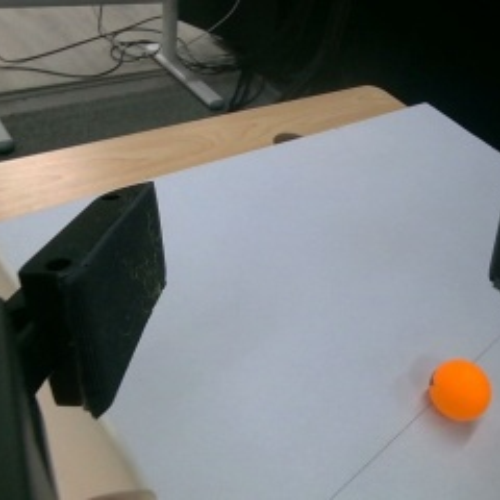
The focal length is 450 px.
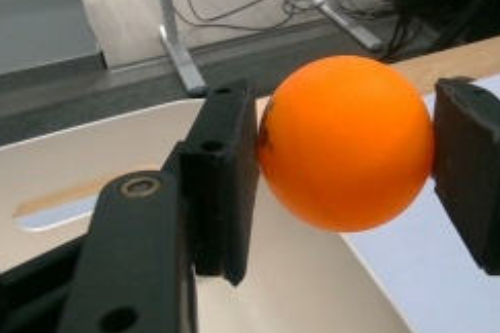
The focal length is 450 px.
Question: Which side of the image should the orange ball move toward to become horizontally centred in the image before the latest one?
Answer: Left.

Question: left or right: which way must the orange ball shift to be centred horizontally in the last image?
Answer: Left.

